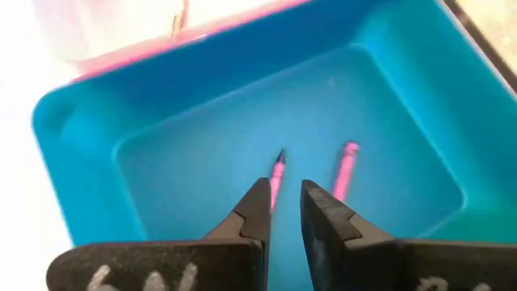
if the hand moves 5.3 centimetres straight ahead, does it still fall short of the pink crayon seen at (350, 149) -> Yes
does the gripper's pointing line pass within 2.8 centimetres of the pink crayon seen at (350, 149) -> No
